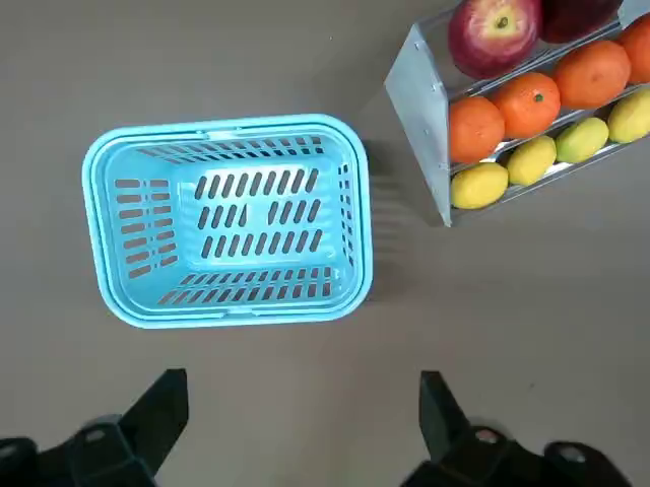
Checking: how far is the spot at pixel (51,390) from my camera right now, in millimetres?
677 millimetres
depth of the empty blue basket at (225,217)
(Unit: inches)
24.5 inches
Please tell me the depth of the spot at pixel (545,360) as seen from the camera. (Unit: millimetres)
650 millimetres
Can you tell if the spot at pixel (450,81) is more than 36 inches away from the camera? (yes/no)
No
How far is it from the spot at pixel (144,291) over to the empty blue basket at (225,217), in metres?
0.173 metres
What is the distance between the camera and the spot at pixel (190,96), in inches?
23.3 inches
